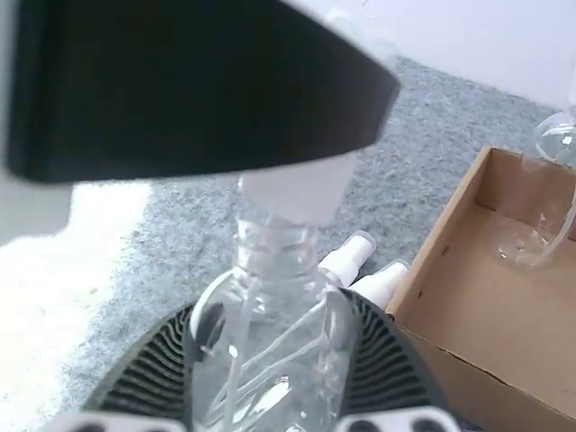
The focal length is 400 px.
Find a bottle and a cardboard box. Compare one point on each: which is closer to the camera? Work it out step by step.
Bottle: at (273, 328), depth ≈ 10.9 cm
Cardboard box: at (490, 324), depth ≈ 24.2 cm
Depths: 10.9 < 24.2
Closer to the camera: bottle
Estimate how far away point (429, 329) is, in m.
0.24
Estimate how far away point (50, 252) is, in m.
0.28
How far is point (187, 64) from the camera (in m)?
0.06
